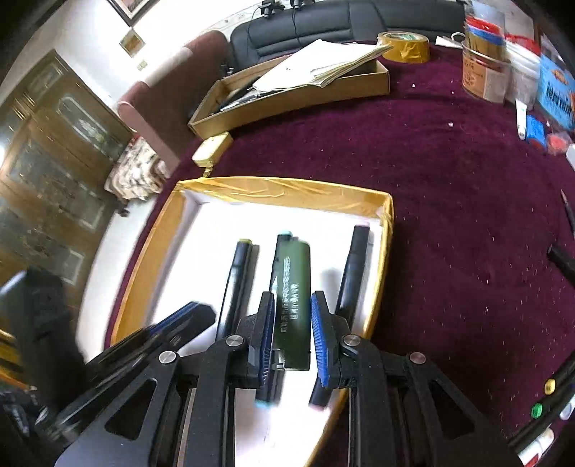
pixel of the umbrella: can't see any umbrella
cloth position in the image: 449,186
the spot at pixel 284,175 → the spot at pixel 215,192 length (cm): 7.7
